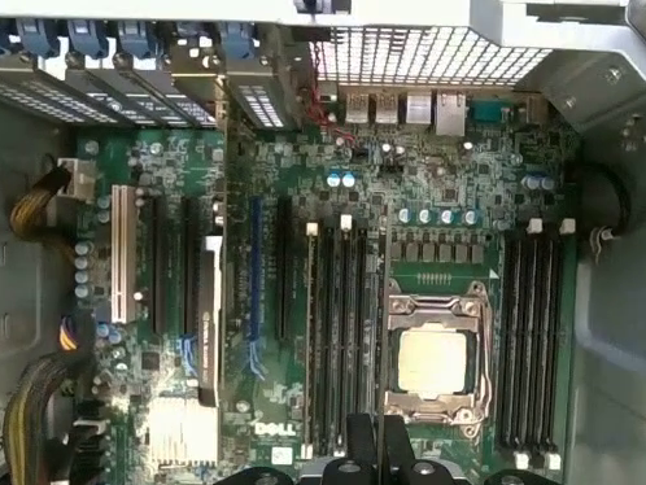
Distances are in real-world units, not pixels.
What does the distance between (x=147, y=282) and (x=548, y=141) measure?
0.890 ft

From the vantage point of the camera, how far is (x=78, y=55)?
0.725ft

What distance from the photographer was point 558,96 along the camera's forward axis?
10.32 inches

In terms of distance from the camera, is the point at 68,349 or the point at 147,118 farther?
the point at 147,118

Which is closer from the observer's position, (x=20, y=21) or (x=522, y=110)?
(x=20, y=21)

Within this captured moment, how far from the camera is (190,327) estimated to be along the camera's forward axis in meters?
0.324

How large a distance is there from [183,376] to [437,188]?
205 millimetres

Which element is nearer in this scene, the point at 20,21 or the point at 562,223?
the point at 20,21

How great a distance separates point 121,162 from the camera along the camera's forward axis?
1.092ft

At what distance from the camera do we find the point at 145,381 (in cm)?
33.3

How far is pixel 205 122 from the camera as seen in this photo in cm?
31.8

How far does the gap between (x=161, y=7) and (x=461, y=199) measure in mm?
211

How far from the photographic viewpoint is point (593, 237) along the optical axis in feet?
0.998

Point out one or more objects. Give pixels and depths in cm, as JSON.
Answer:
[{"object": "CPU socket", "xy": [437, 357], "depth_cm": 31.8}, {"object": "motherboard", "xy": [182, 346], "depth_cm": 32.1}]

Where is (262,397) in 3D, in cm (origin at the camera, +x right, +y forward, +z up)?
(-3.9, 33.0, -10.2)

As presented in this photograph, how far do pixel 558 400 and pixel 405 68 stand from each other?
229mm

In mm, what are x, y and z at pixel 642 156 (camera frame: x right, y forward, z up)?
(163, 257, 44)

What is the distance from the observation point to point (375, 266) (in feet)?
1.073
